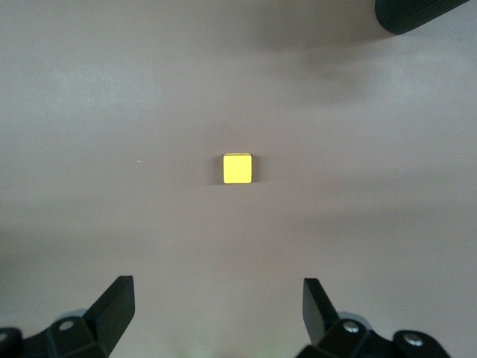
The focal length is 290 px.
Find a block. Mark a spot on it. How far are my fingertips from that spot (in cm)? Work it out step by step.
Where the fingertips would meet: pixel (221, 285), depth ~ 16.4 cm
Block: pixel (238, 168), depth ~ 51.5 cm
Forward = object depth - fingertip depth = 51.5 - 16.4 = 35.1 cm
Right of the fingertips ~ 0.8 cm
Down from the fingertips ~ -8.1 cm
Total distance = sqrt(forward**2 + right**2 + down**2) = sqrt(35.1**2 + 0.8**2 + (-8.1)**2) = 36.0 cm
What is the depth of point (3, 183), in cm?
56.5
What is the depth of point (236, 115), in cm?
54.1
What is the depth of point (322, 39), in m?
0.512
